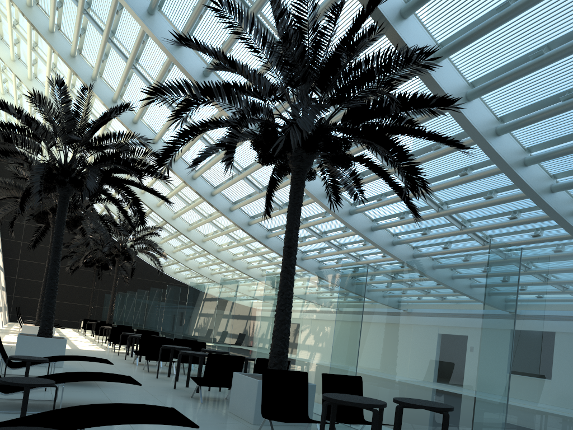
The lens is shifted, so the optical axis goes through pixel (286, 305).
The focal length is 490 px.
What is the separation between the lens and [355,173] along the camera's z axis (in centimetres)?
971

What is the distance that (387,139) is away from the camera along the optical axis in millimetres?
7392

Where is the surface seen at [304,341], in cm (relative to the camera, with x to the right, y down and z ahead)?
(35, 70, 952)

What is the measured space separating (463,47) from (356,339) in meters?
5.24

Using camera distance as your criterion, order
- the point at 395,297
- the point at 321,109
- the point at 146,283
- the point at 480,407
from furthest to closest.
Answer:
the point at 146,283 > the point at 395,297 > the point at 321,109 > the point at 480,407

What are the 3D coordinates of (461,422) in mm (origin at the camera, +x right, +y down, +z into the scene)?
(2124, 1416, 5927)

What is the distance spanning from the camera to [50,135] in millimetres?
11731

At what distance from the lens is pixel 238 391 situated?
304 inches

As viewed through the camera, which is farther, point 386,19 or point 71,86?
point 71,86

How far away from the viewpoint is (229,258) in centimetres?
2628

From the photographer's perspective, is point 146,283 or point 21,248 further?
point 146,283

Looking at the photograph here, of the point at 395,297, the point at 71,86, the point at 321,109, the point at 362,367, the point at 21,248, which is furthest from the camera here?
the point at 21,248

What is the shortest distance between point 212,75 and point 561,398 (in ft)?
38.9

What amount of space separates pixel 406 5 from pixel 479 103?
2.28 m

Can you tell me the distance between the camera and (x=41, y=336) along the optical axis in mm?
11363

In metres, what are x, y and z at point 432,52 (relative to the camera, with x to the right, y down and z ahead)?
(1.91, -3.31, 6.38)

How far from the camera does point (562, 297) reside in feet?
16.4

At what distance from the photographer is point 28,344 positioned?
35.4 ft

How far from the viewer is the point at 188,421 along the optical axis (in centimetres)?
458

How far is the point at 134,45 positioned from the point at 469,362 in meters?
13.2

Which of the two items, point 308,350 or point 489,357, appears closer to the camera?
point 489,357

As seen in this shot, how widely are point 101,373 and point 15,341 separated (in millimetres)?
11957

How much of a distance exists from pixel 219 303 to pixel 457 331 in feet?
25.3
